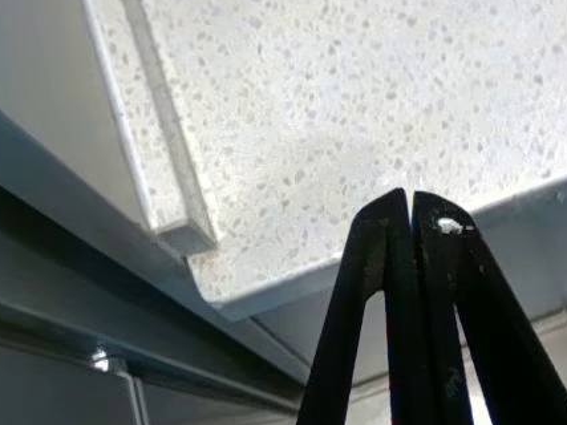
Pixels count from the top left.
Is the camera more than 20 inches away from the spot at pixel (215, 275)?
No.

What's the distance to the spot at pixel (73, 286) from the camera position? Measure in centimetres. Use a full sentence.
The spot at pixel (73, 286) appears at a camera distance of 33.4 centimetres.

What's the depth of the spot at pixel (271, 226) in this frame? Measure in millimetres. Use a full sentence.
Seen from the camera, the spot at pixel (271, 226) lies at a depth of 355 millimetres.

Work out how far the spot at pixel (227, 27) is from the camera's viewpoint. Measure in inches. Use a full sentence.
Looking through the camera, the spot at pixel (227, 27) is about 15.0 inches away.

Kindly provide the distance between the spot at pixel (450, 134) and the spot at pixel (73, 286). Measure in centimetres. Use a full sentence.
In the real scene, the spot at pixel (450, 134) and the spot at pixel (73, 286) are separated by 16.2 centimetres, point to point.

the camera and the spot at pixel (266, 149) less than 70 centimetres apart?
Yes.

